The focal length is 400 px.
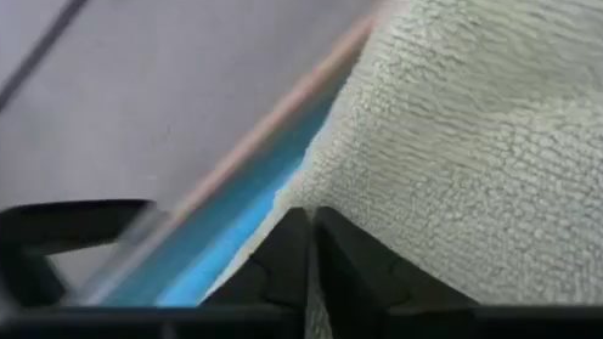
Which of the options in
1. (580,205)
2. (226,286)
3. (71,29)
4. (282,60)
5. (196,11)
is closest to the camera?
(226,286)

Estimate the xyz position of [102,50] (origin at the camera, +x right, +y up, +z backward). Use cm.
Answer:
(-64.7, 38.7, -122.4)

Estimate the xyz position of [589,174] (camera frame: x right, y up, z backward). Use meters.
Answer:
(0.067, -0.001, -0.095)

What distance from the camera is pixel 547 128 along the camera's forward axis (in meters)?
0.097

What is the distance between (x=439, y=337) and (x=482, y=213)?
6.5 centimetres

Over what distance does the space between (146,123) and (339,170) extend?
1.167 metres

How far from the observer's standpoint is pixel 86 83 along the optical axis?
1.244 metres

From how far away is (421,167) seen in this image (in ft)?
0.338

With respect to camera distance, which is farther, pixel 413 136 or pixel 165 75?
pixel 165 75

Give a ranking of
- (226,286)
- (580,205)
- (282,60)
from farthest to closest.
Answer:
(282,60)
(580,205)
(226,286)

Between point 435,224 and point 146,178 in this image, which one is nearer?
point 435,224

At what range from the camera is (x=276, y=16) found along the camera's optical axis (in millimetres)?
1013

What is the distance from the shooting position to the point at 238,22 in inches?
41.54

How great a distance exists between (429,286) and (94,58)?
141.6 centimetres

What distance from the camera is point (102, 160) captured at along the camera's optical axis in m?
1.209

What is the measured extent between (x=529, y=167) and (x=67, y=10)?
5.199ft

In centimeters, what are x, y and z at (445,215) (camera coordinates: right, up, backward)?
(3.6, -1.2, -10.3)

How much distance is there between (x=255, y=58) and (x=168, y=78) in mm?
294

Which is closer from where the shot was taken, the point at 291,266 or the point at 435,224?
the point at 291,266

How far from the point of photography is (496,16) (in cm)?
9.4

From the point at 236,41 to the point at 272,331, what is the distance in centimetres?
109.7

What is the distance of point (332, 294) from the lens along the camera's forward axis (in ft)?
0.290

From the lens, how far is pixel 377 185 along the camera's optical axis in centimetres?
10.4
